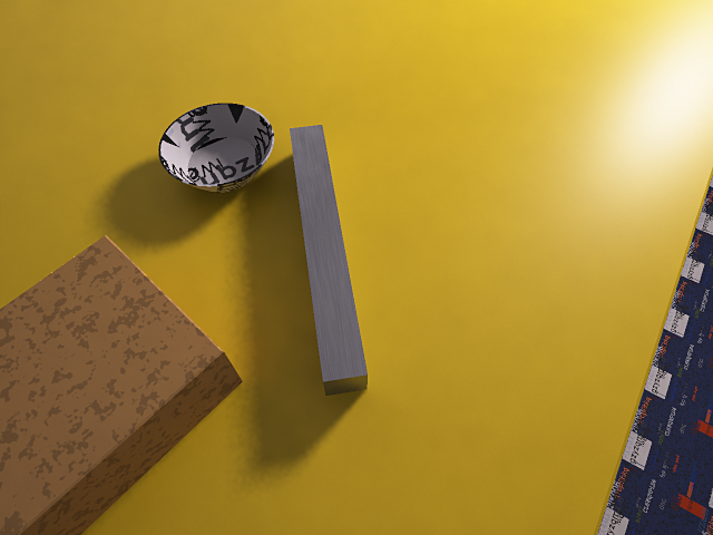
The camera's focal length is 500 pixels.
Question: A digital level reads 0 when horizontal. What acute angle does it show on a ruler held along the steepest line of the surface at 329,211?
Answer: 0°

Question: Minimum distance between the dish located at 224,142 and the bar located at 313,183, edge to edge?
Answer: 0.009 metres

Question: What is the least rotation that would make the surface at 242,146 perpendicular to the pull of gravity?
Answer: 1°

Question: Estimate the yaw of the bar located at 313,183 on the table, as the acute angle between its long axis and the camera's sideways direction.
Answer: 81°

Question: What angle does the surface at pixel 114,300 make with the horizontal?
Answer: 0°

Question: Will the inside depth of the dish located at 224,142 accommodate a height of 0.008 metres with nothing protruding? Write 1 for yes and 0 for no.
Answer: 1

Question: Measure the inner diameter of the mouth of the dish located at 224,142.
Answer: 0.065 metres

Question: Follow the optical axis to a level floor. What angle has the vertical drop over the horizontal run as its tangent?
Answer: 59°

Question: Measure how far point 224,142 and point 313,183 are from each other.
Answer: 0.081 metres

